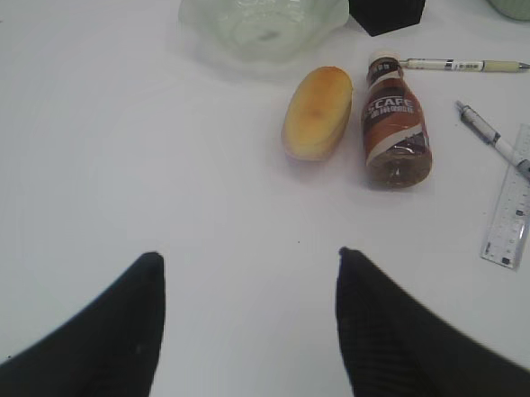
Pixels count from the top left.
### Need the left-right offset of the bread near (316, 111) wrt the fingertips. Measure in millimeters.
right by 64

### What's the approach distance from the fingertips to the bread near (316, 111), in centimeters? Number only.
30

